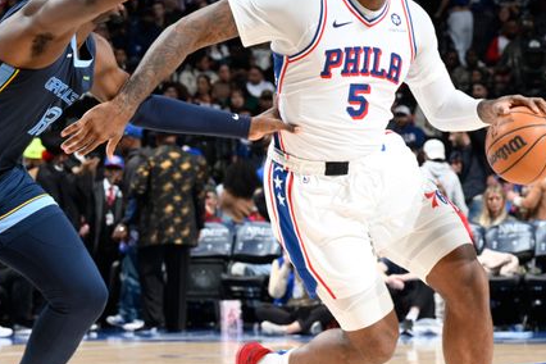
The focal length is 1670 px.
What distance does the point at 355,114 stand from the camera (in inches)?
243

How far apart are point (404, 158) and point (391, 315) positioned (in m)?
0.59

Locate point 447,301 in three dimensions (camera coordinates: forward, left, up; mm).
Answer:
(6125, -637, -437)

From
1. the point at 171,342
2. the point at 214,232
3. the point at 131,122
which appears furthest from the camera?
the point at 214,232

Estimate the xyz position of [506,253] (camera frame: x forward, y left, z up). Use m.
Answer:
(16.19, -2.25, -0.68)

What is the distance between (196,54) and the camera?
21320 mm

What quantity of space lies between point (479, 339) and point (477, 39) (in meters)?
16.3

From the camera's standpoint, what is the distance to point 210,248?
17183 mm

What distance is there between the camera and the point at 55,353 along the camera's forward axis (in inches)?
240

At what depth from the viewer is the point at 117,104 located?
5.59 m

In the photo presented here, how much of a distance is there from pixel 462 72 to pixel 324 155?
14.3 metres

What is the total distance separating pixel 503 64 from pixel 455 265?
14.8 meters

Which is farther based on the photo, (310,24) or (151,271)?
(151,271)

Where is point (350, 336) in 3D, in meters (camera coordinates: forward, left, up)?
(6.18, -0.29, -0.57)

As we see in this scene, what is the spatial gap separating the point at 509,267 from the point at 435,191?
9.83m

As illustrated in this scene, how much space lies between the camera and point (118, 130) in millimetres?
5562

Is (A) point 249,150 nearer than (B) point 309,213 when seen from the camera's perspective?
No

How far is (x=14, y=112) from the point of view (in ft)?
19.0

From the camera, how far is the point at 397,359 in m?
12.4

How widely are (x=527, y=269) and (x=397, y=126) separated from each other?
3106 millimetres

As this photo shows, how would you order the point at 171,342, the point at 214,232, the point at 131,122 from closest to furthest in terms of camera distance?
the point at 131,122
the point at 171,342
the point at 214,232

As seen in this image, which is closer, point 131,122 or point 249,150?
point 131,122

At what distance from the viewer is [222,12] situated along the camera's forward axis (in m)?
6.01
